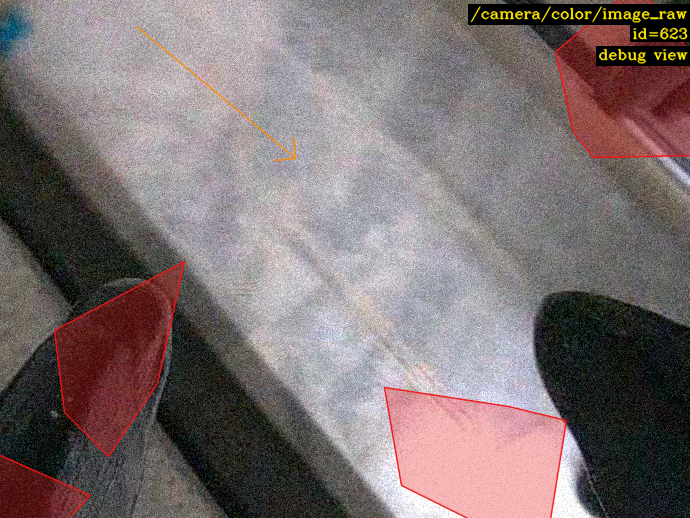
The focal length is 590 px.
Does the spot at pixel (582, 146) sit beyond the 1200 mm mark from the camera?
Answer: no
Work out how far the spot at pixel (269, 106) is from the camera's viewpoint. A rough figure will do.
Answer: Approximately 690 mm.
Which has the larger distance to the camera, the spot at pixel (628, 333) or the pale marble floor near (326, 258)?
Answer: The pale marble floor near (326, 258) is further.
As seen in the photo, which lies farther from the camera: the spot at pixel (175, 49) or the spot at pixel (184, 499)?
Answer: The spot at pixel (175, 49) is more distant.
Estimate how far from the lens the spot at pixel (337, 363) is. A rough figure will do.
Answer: It's about 674 mm away.
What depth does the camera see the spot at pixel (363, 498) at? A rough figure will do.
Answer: It's roughly 665 mm from the lens.
